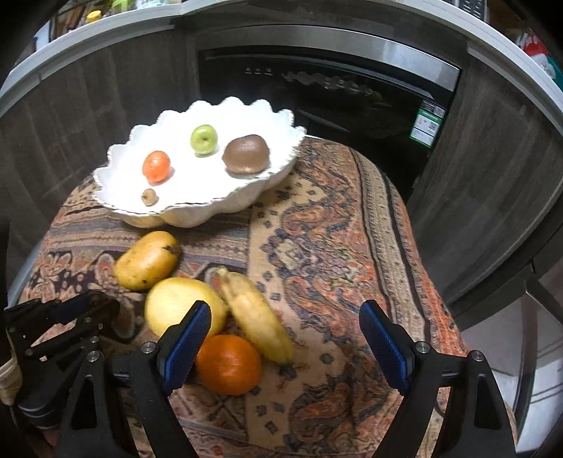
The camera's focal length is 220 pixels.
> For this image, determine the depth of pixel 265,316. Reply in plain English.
Around 155 millimeters.
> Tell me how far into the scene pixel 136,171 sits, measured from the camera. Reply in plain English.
259 millimeters, roughly.
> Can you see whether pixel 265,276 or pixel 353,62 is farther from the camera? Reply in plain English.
I'd go with pixel 353,62.
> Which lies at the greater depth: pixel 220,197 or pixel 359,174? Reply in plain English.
I'd go with pixel 359,174.
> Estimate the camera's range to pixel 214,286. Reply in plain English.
That's 192 millimeters.
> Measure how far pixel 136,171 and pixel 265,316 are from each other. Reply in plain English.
That's roughly 284 millimeters.
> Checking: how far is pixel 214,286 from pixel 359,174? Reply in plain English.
Best guess: 254 millimeters.
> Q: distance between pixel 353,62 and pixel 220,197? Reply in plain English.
The distance is about 352 millimeters.
